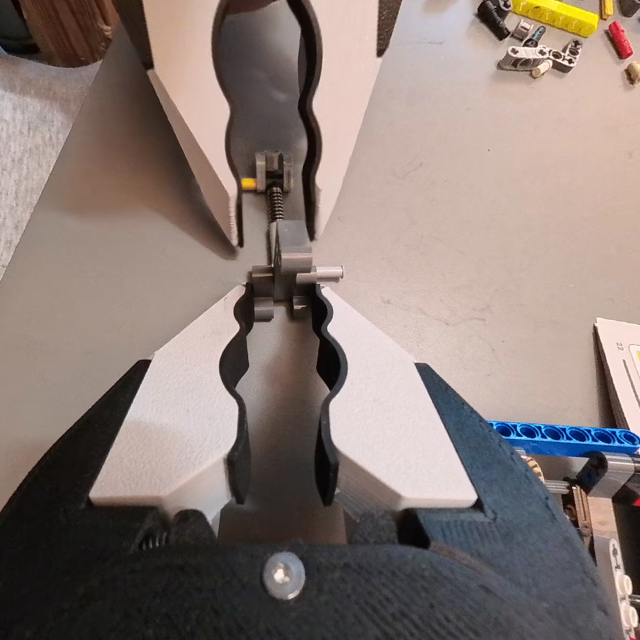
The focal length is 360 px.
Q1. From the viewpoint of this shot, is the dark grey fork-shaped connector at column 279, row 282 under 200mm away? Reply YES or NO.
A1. YES

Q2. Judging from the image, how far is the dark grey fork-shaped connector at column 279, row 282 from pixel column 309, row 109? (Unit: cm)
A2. It comes to 6.0cm.

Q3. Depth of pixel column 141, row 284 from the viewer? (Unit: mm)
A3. That's 146mm.

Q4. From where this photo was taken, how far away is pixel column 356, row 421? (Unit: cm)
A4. The camera is 7.8cm from pixel column 356, row 421.

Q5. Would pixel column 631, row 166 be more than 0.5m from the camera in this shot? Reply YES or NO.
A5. NO

